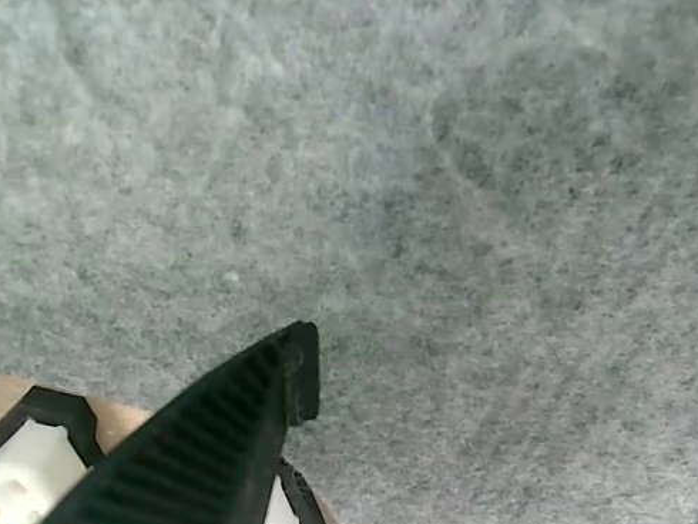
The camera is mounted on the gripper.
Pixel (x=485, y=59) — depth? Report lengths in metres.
0.115 m.
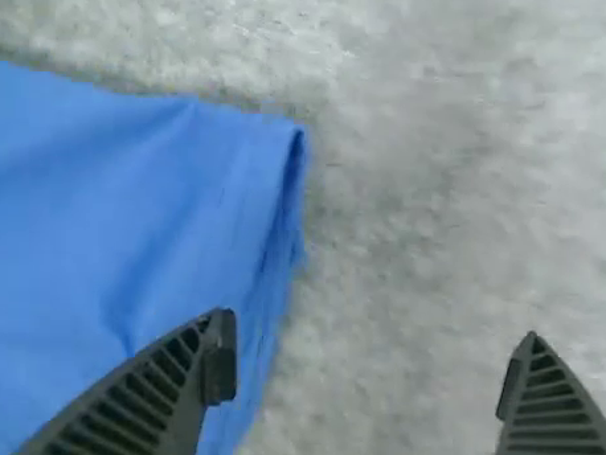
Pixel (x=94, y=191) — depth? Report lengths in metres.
0.213 m.
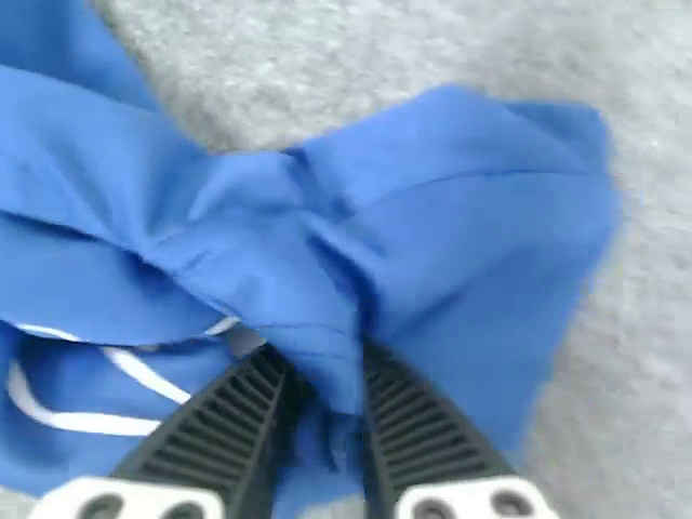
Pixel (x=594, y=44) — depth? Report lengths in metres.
0.160 m.
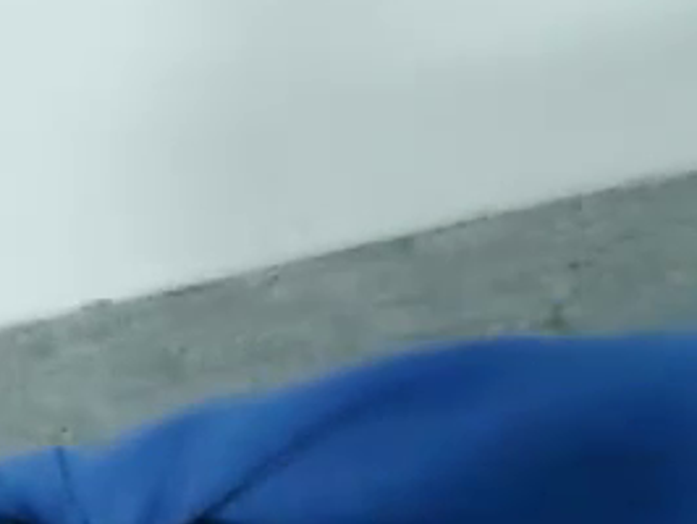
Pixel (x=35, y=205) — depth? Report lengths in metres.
0.321 m.
